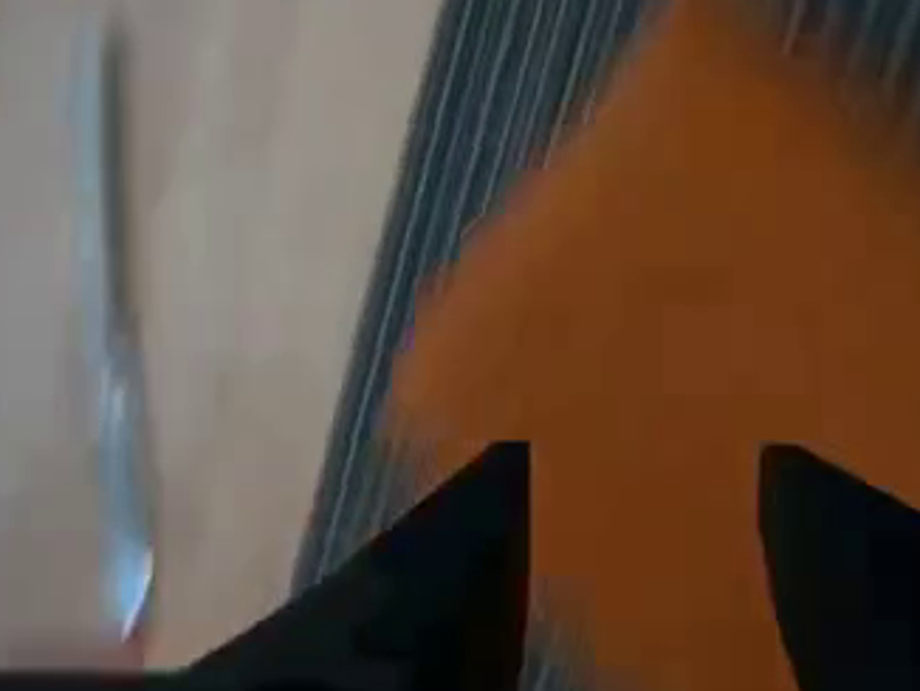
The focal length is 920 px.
[request] Must the end effector translate rightward to align with the napkin at x=862, y=345? Answer in JSON.
[reply] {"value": true}
[request] Along the approach axis only, how far from the fingertips to the napkin at x=862, y=345? Use inches. Answer in JSON.
[reply] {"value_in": 2.8}
